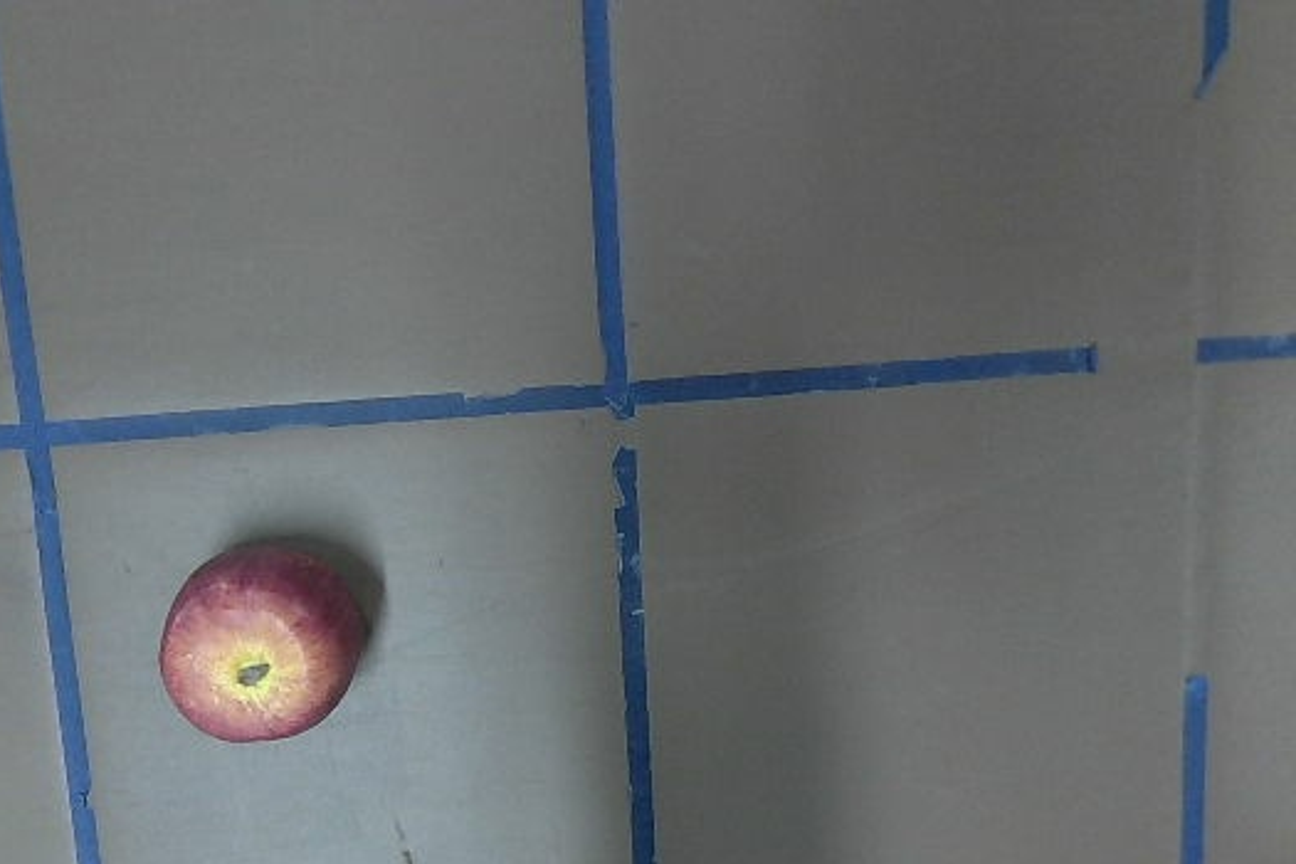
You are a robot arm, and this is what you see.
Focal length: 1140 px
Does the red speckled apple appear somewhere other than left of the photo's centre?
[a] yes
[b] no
b
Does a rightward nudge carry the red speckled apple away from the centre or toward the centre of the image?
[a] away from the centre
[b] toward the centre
b
